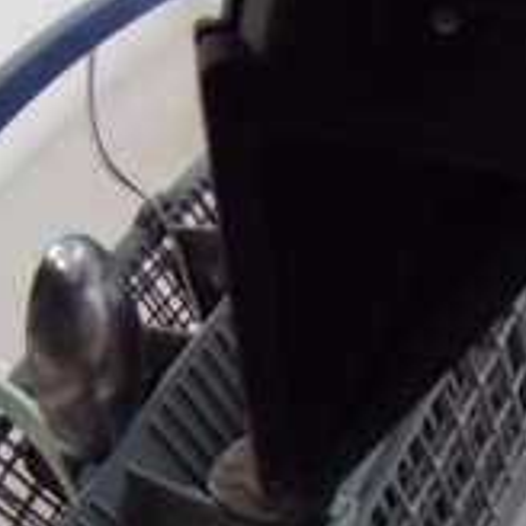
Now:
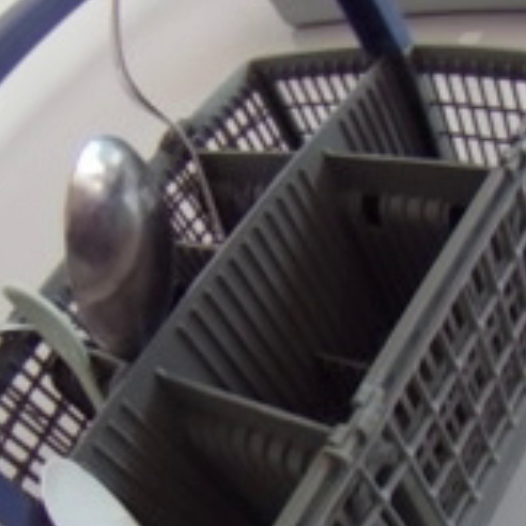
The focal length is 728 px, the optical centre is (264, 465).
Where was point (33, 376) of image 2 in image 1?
[6, 461]
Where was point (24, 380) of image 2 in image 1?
out of view
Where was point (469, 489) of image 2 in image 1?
out of view
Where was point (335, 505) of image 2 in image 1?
out of view
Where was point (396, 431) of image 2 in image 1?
out of view
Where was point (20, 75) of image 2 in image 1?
out of view
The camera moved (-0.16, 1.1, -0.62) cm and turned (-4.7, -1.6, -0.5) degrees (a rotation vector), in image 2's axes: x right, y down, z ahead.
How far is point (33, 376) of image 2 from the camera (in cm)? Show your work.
Match in image 1: (6, 461)
Lens distortion: too large to triangulate
Depth: about 26.5 cm
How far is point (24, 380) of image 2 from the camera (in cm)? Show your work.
Match in image 1: out of view, so can't triangulate
Depth: about 26.6 cm
